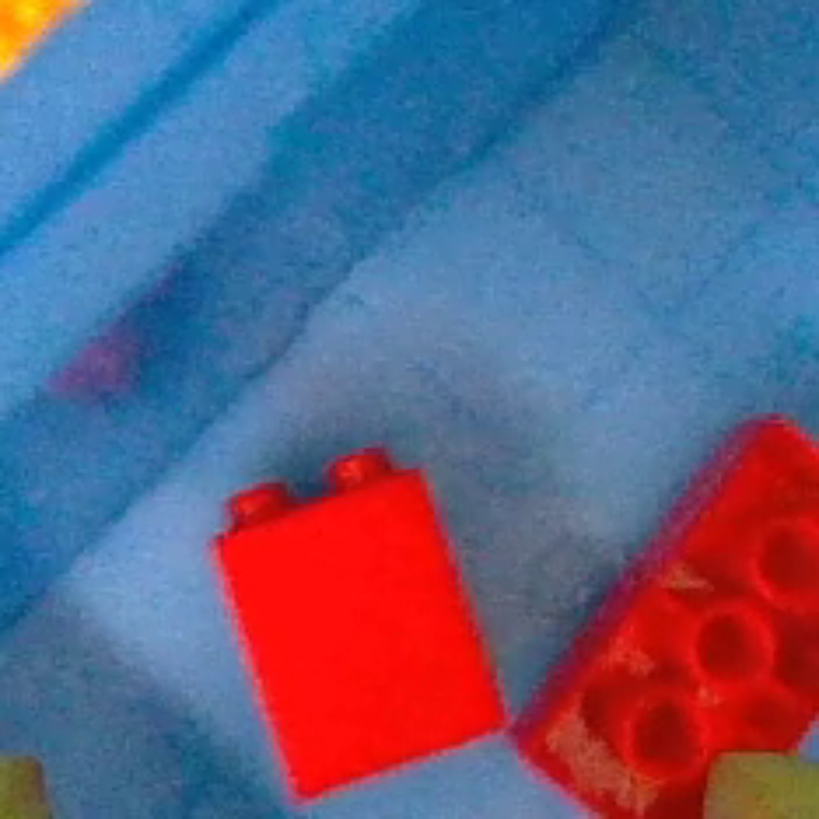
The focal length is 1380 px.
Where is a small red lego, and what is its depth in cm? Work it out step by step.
Position in the image: (782, 565)
Opposite edges: (626, 572), (818, 713)
Span in pixels = √((818 - 626)² + (713 - 572)²) = 238 px
Physical span ≈ 3.5 cm
Distance = focal length × physical span / span in pixels = 1380 × 3.5 / 238 = 20.3 cm
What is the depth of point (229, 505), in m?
0.203
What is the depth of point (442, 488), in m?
0.228
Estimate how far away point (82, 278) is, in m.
0.122
